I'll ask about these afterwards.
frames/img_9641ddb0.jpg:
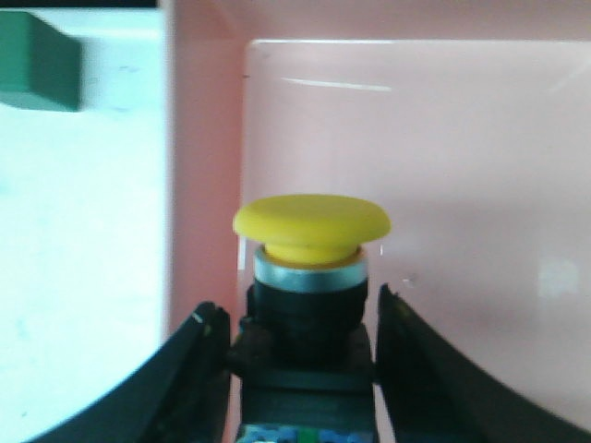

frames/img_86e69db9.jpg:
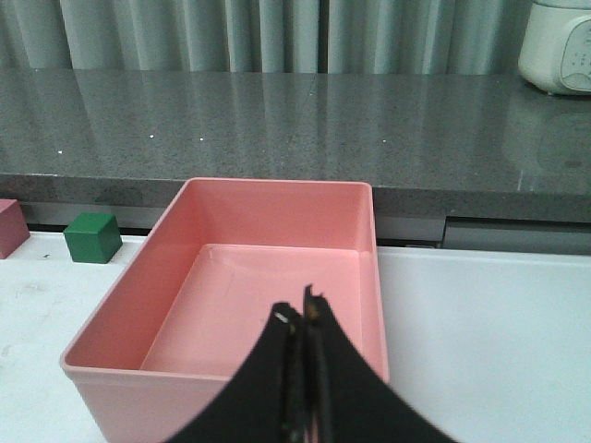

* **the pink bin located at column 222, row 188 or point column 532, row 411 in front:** point column 532, row 411
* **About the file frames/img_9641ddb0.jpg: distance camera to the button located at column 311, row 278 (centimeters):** 10
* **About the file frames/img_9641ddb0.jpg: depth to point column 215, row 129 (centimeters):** 24
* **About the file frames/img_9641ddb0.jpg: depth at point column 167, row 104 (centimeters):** 20
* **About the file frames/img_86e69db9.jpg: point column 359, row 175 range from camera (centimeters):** 62
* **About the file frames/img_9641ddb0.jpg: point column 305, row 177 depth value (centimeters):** 29
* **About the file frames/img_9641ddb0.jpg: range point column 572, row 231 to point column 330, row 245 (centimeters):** 23
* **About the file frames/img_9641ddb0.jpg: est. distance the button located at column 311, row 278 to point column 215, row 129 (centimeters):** 16
